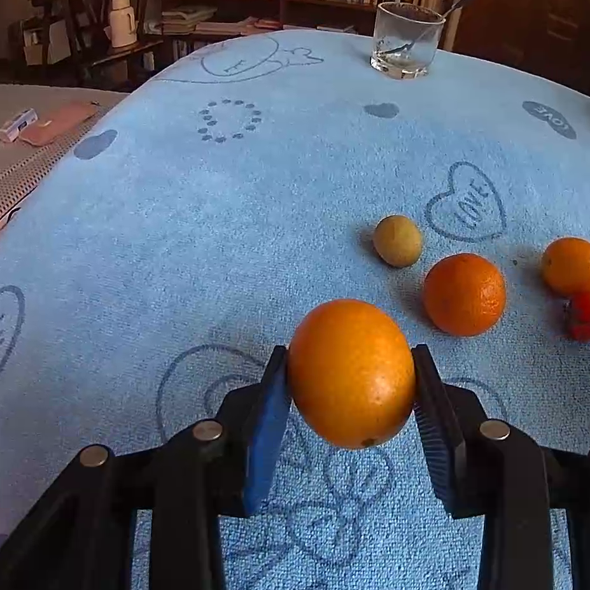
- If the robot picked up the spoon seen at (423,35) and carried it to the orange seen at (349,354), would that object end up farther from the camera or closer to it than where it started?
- closer
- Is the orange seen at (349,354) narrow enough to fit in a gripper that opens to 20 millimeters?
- no
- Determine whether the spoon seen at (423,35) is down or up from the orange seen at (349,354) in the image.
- up
